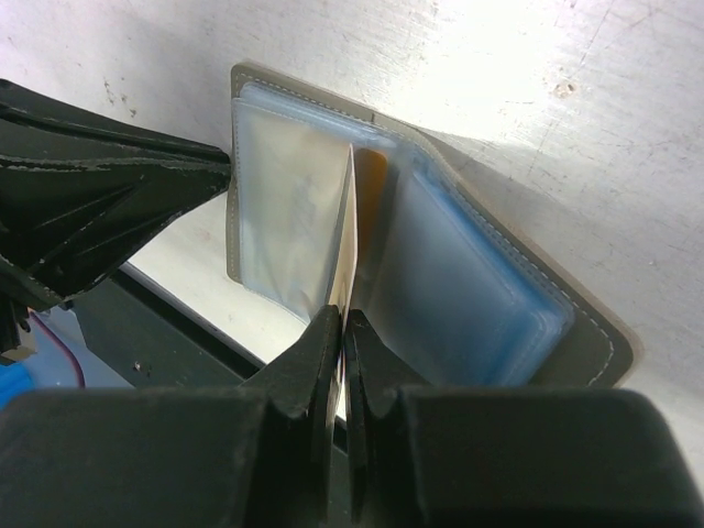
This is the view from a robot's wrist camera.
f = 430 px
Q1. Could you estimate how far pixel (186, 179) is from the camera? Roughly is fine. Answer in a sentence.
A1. Looking through the camera, pixel (186, 179) is about 7 inches away.

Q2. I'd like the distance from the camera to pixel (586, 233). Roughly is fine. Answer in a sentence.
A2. The distance from the camera to pixel (586, 233) is 5 inches.

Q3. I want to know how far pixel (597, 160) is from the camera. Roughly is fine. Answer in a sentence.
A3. The depth of pixel (597, 160) is 4 inches.

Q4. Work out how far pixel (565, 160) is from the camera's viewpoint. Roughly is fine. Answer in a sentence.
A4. Relative to the camera, pixel (565, 160) sits at a depth of 5 inches.

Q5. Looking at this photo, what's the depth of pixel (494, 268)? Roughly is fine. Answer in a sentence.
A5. Seen from the camera, pixel (494, 268) lies at a depth of 5 inches.

